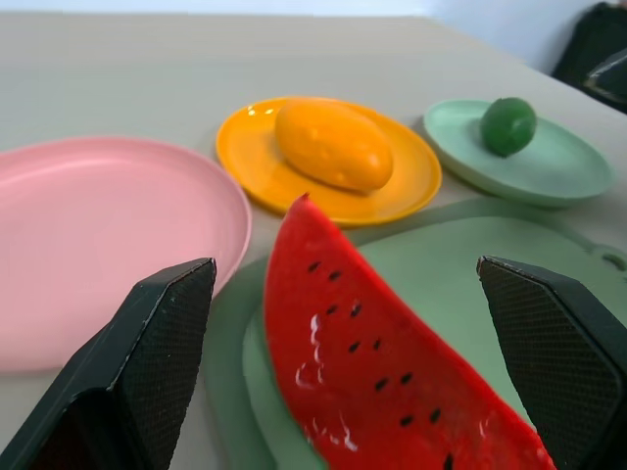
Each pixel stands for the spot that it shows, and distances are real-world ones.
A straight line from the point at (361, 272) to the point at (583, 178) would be 35 centimetres long.
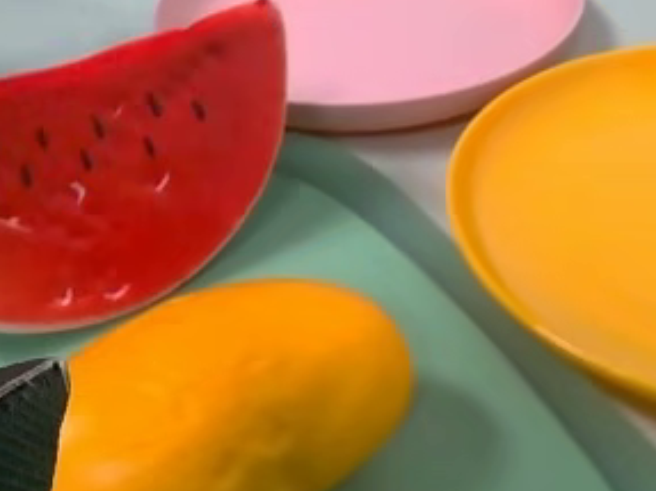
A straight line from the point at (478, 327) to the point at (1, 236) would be 14 centimetres long.
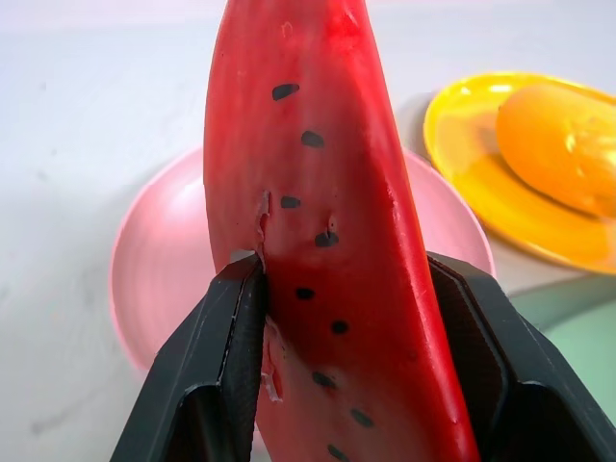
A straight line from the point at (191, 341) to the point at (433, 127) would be 27 centimetres long.
